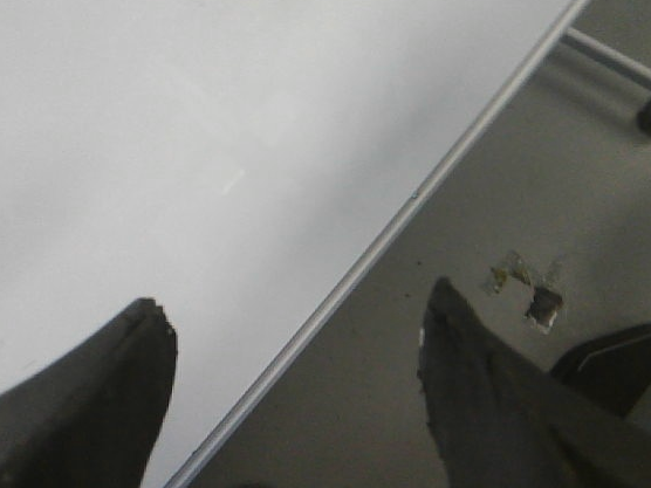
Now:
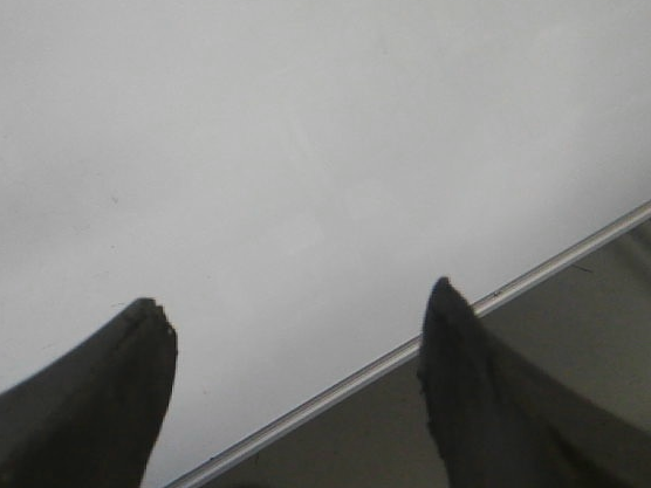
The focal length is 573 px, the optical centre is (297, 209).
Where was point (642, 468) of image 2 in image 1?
on the gripper
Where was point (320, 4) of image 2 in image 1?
out of view
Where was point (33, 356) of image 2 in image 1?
out of view
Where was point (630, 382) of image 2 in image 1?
[569, 203]
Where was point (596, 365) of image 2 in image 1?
[535, 199]
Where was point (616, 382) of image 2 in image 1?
[556, 208]
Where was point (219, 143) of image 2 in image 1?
[58, 170]
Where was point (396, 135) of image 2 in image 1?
[254, 86]
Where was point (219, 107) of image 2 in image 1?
[39, 132]
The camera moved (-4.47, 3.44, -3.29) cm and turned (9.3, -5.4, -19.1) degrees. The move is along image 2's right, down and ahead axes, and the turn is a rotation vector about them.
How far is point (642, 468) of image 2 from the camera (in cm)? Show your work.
In image 1: it moves with the camera, so can't triangulate
Estimated depth ≈ 6.3 cm
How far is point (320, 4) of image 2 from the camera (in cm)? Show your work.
In image 1: out of view, so can't triangulate
Estimated depth ≈ 34.6 cm
